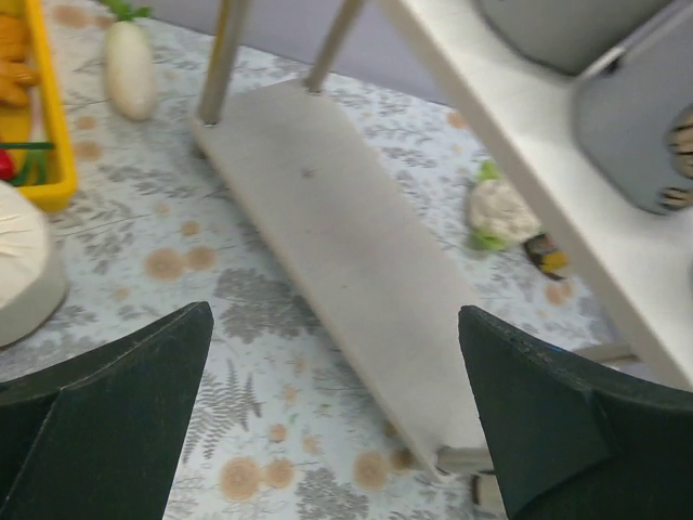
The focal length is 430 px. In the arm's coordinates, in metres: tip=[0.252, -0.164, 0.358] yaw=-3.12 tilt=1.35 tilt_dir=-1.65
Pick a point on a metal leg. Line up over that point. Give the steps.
Metal leg: at (232, 31)
Spot straight below the gripper: (189, 413)
Error right in the image ~ -0.041 m (as if seen from straight overhead; perspective puts the point's pixel right of the landing spot)
Error up in the image ~ 0.300 m
Image right, in the arm's axes = (cos(yaw), sin(yaw)) = (cos(-3.12), sin(-3.12)) = (-1.000, -0.022)
Image up, in the arm's axes = (-sin(yaw), cos(yaw)) = (0.022, -1.000)
Move = error right * image right + error up * image up = -0.041 * (-1.000, -0.022) + 0.300 * (0.022, -1.000) = (0.048, -0.299) m
Target = tip + move = (0.252, -0.164) + (0.048, -0.299) = (0.300, -0.463) m
Distance to move = sqrt(0.048**2 + (-0.299)**2) = 0.303 m
Lined up before the move (within 0.02 m)? 0.303 >= 0.02, so no
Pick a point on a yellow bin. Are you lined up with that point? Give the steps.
Yellow bin: at (51, 195)
Spot straight below the gripper: (189, 413)
Error right in the image ~ -0.161 m
Error up in the image ~ 0.177 m
Image right, in the arm's axes = (cos(yaw), sin(yaw)) = (cos(-3.12), sin(-3.12)) = (-1.000, -0.022)
Image up, in the arm's axes = (-sin(yaw), cos(yaw)) = (0.022, -1.000)
Move = error right * image right + error up * image up = -0.161 * (-1.000, -0.022) + 0.177 * (0.022, -1.000) = (0.165, -0.173) m
Target = tip + move = (0.252, -0.164) + (0.165, -0.173) = (0.417, -0.337) m
Distance to move = sqrt(0.165**2 + (-0.173)**2) = 0.239 m
Lined up (within 0.02 m)? 0.239 >= 0.02, so no
